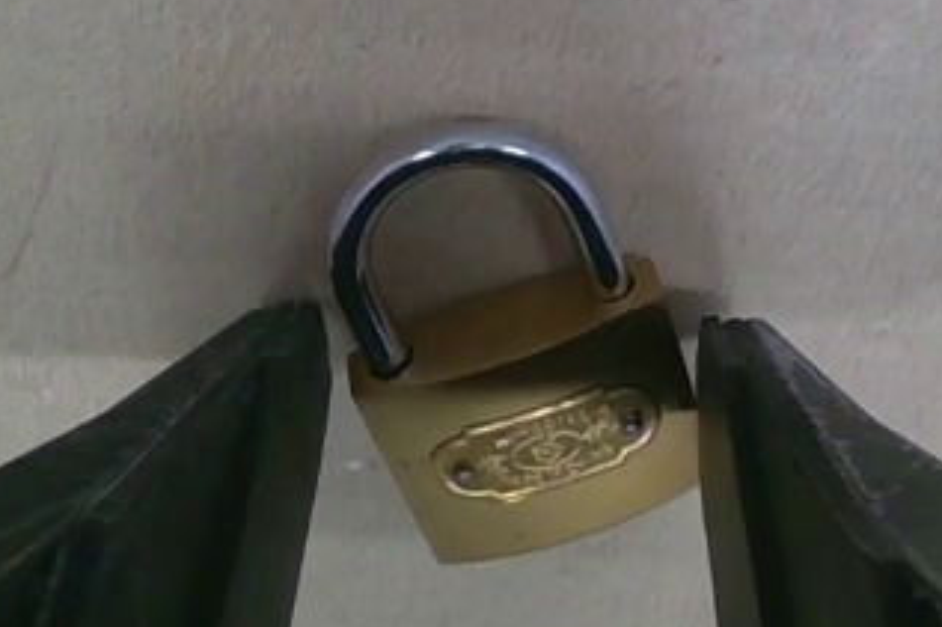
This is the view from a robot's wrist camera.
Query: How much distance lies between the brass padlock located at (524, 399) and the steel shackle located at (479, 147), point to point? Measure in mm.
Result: 30 mm
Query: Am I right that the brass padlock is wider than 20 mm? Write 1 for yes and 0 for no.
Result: 1
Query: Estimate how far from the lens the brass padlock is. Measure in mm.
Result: 145 mm
